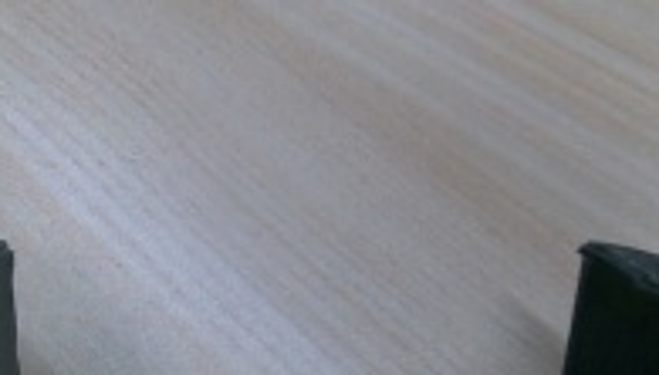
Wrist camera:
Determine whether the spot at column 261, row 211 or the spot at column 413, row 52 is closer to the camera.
the spot at column 261, row 211

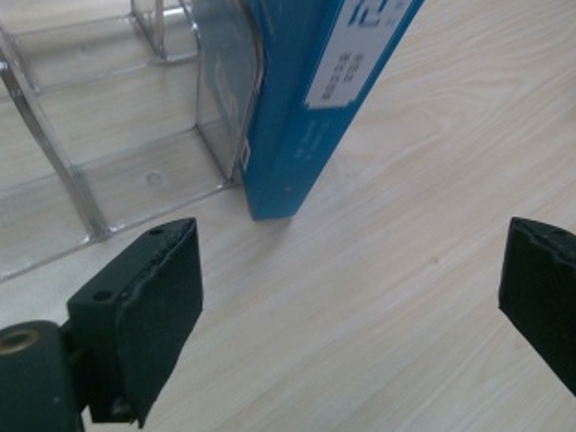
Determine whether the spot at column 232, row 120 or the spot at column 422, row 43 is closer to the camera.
the spot at column 232, row 120

